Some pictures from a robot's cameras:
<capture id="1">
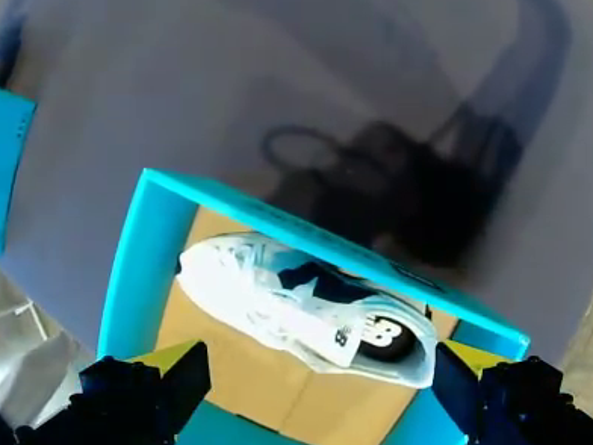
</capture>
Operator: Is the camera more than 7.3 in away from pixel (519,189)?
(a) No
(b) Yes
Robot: b
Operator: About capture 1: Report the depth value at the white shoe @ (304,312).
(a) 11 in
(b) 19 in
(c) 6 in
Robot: a
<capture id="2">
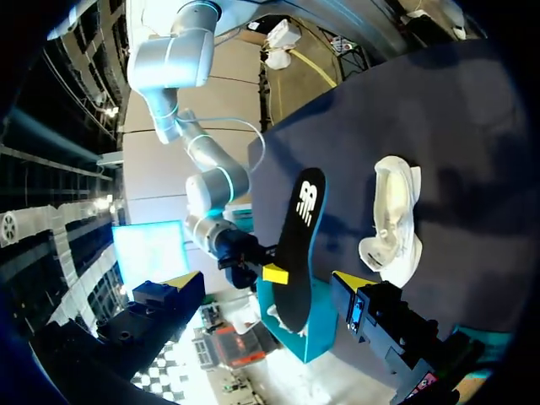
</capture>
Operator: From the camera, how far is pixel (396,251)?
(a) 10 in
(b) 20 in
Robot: a
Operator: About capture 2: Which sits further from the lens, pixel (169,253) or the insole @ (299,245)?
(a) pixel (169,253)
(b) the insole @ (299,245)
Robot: a
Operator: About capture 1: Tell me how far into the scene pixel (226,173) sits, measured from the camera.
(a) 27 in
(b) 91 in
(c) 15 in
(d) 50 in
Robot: c
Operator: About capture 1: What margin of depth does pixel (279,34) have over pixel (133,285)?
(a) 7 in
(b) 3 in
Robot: b
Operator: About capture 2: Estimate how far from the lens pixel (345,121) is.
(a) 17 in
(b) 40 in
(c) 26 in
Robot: a
